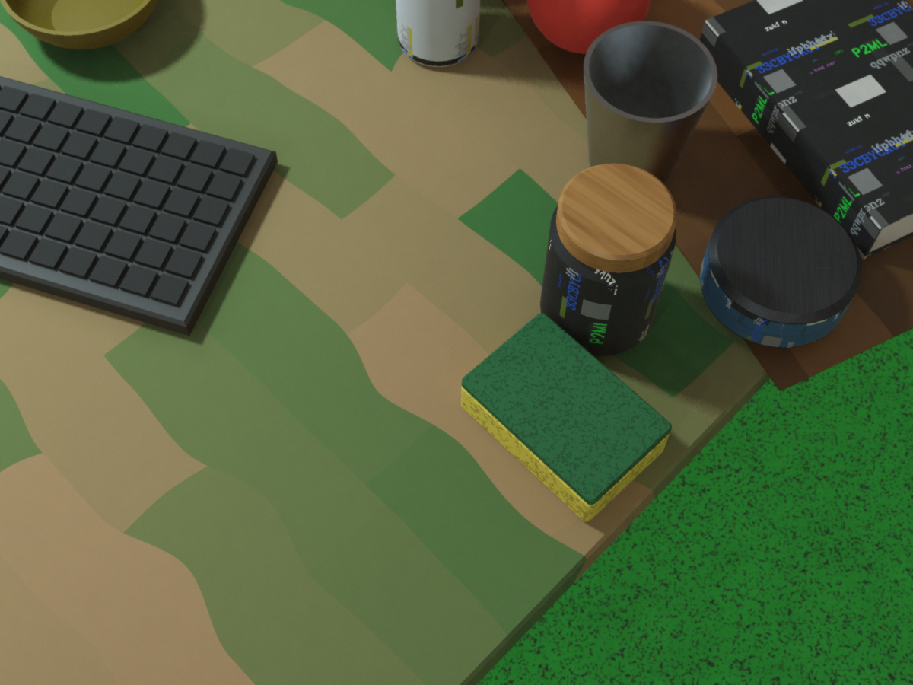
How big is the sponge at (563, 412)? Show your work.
Physical size ~ 9.9 cm
Opposite edges: (496, 349), (633, 478)
Size in the image = sqrt((633 - 496)**2 + (478 - 349)**2) = 188 px
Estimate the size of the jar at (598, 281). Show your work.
Physical size ~ 10.3 cm
Opposite edges: (580, 344), (632, 166)
Size in the image = sqrt((632 - 580)**2 + (344 - 166)**2) = 185 px
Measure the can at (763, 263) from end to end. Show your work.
Physical size ~ 8.3 cm
Opposite edges: (710, 237), (848, 306)
Size in the image = sqrt((848 - 710)**2 + (306 - 237)**2) = 154 px
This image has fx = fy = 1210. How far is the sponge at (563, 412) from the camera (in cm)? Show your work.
Distance from the camera = focal length * physical size / size in the image = 1210 * 9.9 / 188 = 63.7 cm
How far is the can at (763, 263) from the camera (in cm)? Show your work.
Distance from the camera = focal length * physical size / size in the image = 1210 * 8.3 / 154 = 65.2 cm
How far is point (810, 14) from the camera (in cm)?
76.8
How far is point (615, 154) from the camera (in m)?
0.702
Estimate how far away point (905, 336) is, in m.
1.704
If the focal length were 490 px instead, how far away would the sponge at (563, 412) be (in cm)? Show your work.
Distance from the camera = focal length * physical size / size in the image = 490 * 9.9 / 188 = 25.8 cm
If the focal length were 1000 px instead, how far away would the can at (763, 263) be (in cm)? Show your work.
Distance from the camera = focal length * physical size / size in the image = 1000 * 8.3 / 154 = 53.9 cm
